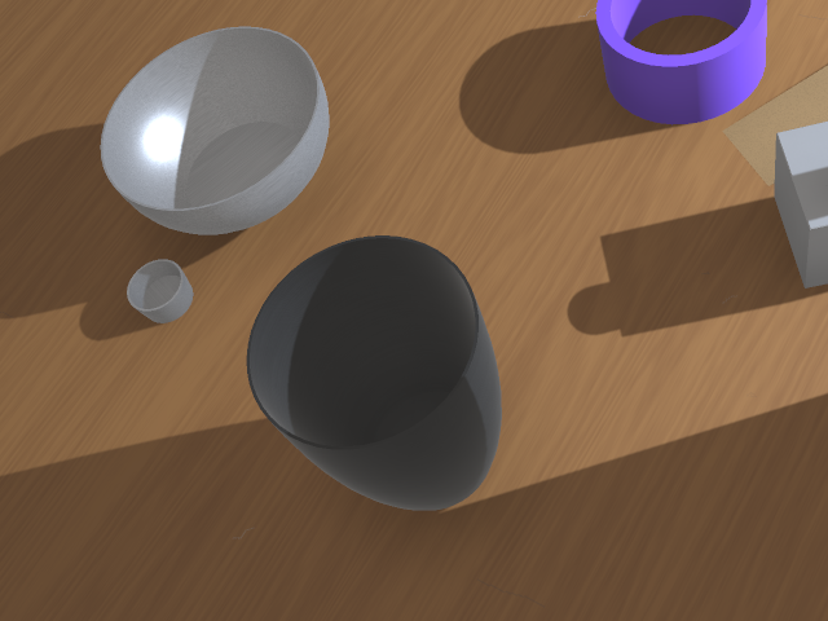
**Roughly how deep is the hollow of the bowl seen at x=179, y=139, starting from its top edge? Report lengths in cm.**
5.5

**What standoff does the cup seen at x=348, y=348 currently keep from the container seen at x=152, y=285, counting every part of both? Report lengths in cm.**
13.9

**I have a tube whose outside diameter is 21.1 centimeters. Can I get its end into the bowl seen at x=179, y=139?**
No

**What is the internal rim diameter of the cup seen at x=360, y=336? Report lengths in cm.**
9.7

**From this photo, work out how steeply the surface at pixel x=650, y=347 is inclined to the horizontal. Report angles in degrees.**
0

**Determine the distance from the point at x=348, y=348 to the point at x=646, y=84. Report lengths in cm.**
22.3

